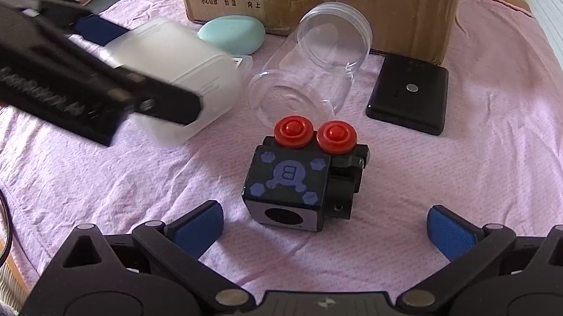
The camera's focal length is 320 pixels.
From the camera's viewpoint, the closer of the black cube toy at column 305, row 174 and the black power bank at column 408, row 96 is the black cube toy.
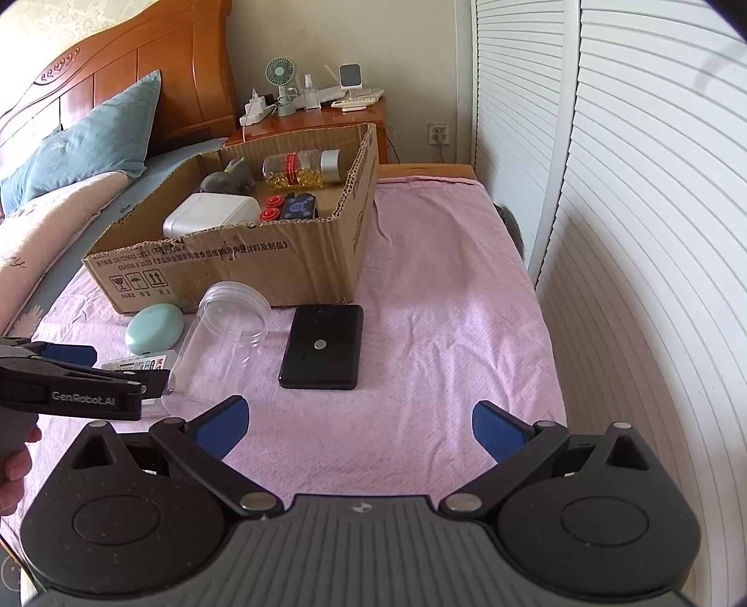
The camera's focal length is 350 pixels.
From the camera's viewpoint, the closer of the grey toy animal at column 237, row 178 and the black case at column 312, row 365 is the black case.
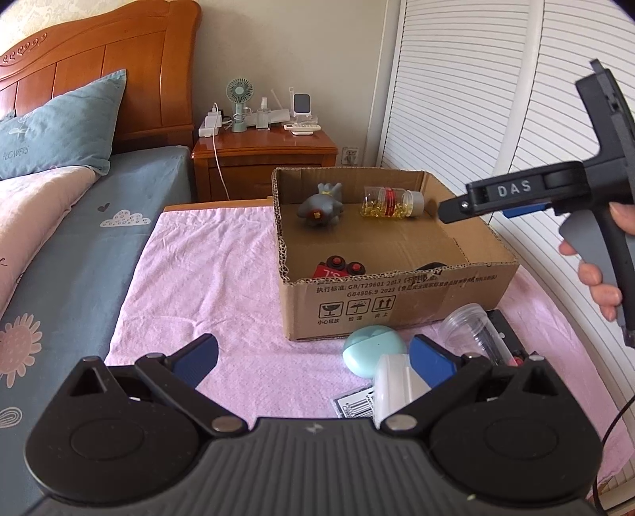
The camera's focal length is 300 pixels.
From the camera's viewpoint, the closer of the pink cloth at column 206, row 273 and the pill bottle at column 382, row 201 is the pink cloth.
